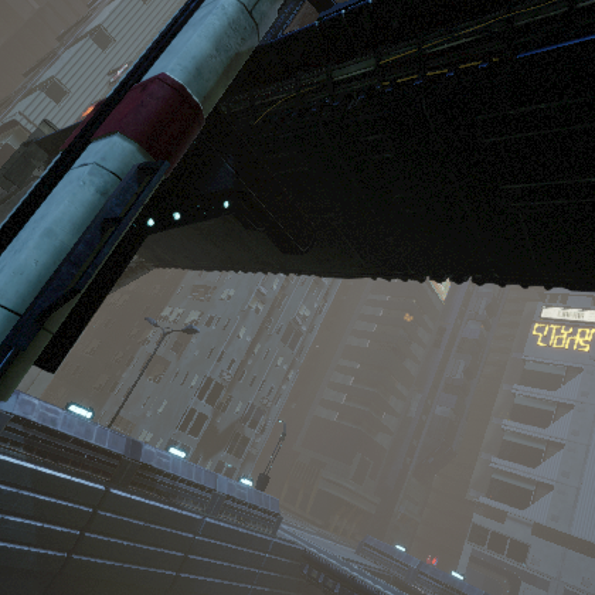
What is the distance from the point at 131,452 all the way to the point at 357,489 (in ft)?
140

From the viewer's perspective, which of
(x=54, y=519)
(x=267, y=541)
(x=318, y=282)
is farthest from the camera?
(x=318, y=282)

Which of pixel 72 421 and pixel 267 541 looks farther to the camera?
pixel 267 541

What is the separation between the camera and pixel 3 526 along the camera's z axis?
1717 cm

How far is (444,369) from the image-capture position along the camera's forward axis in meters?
69.9

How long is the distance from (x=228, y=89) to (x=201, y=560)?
76.9 ft

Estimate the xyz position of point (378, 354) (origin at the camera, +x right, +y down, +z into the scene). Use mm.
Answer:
(12042, 8540, 64714)

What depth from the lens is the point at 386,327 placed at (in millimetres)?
67771

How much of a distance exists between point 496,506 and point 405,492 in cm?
1253

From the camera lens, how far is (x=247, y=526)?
86.3 feet

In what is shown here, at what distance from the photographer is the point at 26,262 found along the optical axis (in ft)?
17.7

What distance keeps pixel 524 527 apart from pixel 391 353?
29077 millimetres

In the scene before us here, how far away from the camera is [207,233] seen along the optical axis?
41.9ft

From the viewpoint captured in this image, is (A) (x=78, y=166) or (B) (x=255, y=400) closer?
(A) (x=78, y=166)

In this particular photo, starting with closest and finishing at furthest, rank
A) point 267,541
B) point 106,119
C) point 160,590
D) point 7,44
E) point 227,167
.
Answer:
point 106,119 → point 227,167 → point 160,590 → point 267,541 → point 7,44

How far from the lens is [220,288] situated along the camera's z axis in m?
46.4

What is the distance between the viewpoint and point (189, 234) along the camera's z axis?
1345cm

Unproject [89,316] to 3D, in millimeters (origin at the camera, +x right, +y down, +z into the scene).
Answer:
(-2972, 313, 6855)

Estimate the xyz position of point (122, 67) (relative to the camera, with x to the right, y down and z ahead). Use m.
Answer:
(-13.14, -17.37, 37.52)

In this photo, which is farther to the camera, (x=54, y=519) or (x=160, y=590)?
(x=160, y=590)

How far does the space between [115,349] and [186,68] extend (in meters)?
49.2

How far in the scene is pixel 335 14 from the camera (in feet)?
21.6

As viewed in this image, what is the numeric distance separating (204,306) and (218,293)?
6.26 ft
